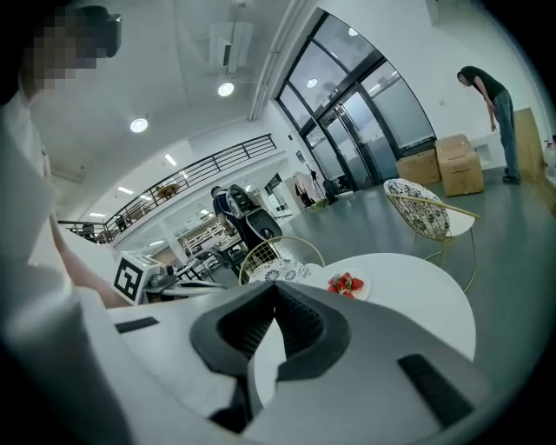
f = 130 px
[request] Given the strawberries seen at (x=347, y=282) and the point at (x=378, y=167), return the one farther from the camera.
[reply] point at (x=378, y=167)
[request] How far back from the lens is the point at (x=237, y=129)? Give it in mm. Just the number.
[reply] 4442
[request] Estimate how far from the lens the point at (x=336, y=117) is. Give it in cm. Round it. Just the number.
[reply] 290
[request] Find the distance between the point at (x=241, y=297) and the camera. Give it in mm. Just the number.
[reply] 73
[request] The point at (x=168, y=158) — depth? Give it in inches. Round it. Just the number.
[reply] 139
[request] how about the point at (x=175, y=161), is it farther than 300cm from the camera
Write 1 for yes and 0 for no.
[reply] 1
